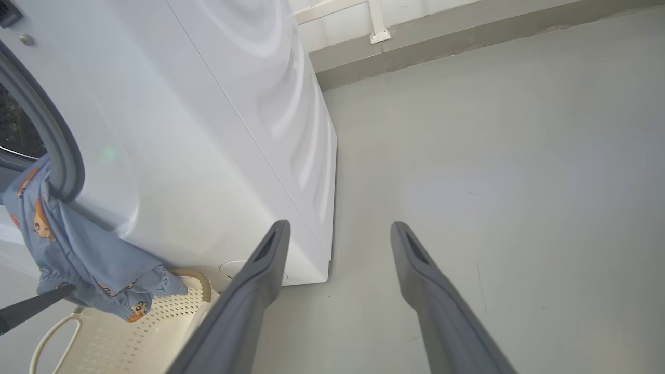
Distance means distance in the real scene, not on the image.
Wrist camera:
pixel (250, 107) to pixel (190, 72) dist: 77 mm
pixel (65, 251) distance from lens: 291 mm
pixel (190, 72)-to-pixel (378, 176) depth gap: 352 mm
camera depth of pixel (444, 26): 774 mm
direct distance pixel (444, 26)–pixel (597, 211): 682 mm
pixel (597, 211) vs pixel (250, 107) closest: Pixel (250, 107)
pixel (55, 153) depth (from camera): 247 mm
